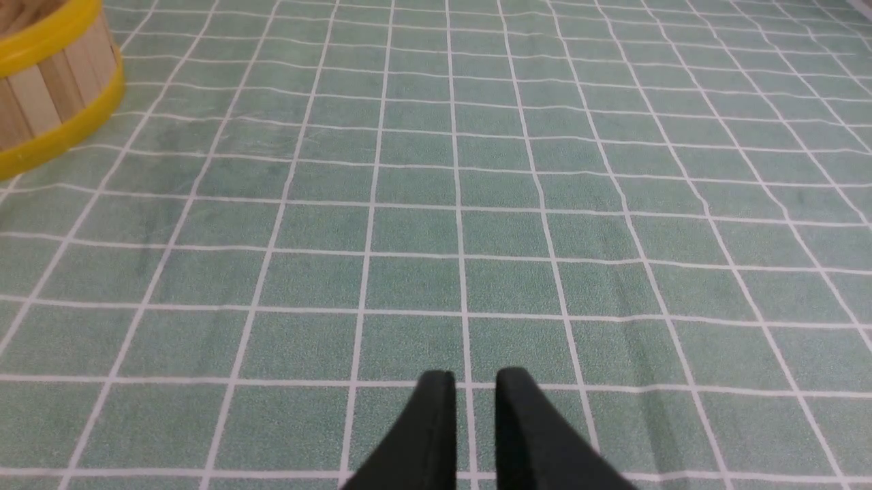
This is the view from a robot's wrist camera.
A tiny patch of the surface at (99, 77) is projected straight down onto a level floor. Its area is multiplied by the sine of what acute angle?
roughly 2 deg
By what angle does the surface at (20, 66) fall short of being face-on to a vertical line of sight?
roughly 87 deg
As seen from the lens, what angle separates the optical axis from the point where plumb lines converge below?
roughly 48 deg
